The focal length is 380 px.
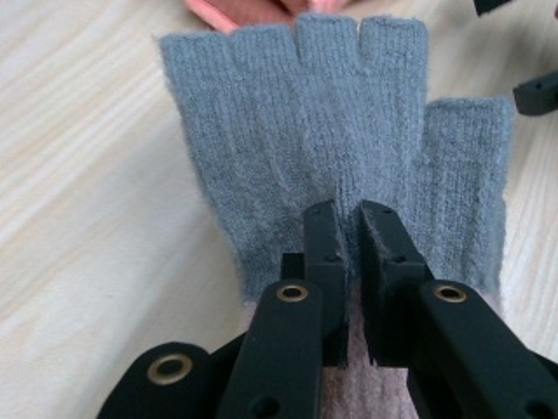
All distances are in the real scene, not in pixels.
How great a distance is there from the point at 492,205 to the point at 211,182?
89mm

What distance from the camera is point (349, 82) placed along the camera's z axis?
12.2 centimetres

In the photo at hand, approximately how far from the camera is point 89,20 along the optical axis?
0.229 m

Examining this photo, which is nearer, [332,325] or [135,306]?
[332,325]

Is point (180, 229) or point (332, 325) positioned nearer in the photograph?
point (332, 325)

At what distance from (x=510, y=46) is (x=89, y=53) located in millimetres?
286

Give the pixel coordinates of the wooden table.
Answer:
[49, 175]

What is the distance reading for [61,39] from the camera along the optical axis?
0.220 metres

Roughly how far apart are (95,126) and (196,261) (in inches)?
3.48

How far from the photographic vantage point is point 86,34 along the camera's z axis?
224 mm

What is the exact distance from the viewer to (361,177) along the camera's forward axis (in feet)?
0.372

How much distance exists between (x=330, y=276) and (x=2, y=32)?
0.238 metres

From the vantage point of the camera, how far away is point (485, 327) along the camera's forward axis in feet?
0.192

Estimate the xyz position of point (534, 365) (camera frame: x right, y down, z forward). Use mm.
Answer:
(36, 22, 50)

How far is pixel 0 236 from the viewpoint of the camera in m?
0.171

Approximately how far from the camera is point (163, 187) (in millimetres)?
190

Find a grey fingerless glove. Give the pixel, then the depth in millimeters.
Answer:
[328, 131], 115 millimeters

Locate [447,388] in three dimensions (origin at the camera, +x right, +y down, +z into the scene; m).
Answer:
(0.029, 0.031, 0.062)

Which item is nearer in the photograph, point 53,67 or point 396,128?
point 396,128
